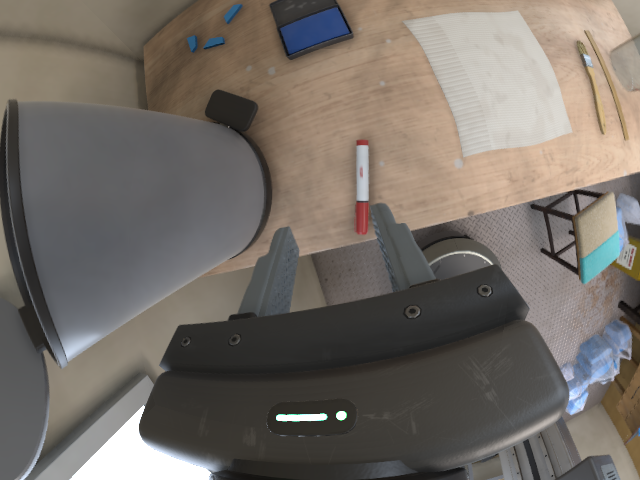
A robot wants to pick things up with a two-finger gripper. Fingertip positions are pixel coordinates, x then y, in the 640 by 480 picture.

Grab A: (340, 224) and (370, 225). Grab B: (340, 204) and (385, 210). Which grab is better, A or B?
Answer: B

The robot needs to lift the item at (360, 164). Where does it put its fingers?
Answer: [[350, 186], [375, 186]]

